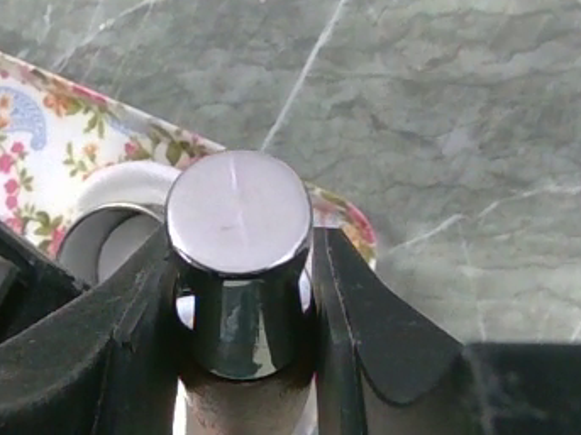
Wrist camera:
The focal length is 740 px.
Q1. Need to know the nearer one: point (336, 366) or point (161, 66).
A1. point (336, 366)

Q2. Need to know the nearer one: point (154, 249) or point (381, 266).
A2. point (154, 249)

Q3. depth of point (224, 27)
Report lengths in centimeters.
A3. 31.5

Q4. the depth at point (371, 237)? Report lengths in centimeters.
A4. 29.2

Q5. Work out how far point (329, 207) is from the camera's viewpoint. Report lengths in centimeters.
A5. 29.8

Q6. need distance point (224, 27) to point (161, 66)
Report lengths in centimeters.
A6. 3.4

